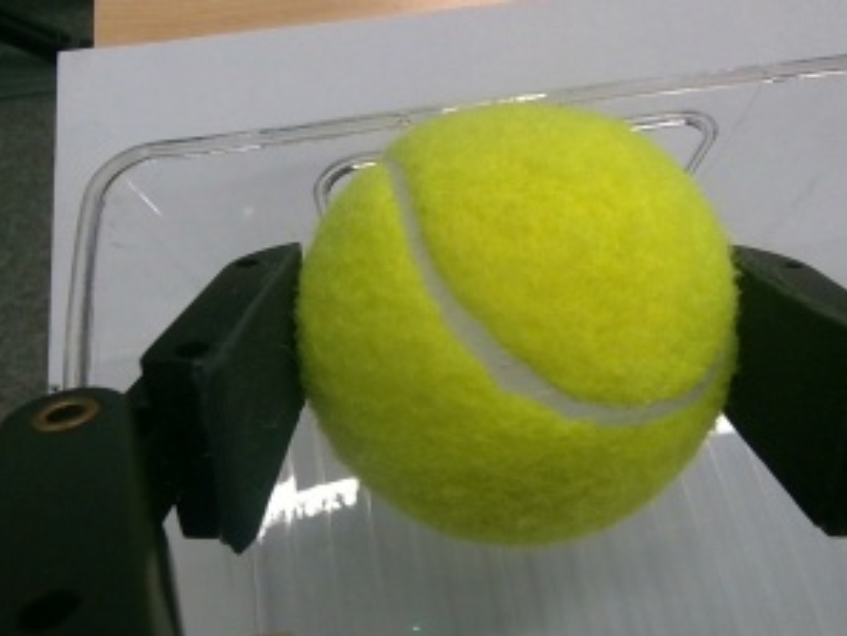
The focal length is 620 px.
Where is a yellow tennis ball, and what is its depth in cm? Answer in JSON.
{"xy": [514, 323], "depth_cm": 6.3}
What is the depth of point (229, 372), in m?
0.073
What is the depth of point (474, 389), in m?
0.064
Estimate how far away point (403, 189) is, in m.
0.069
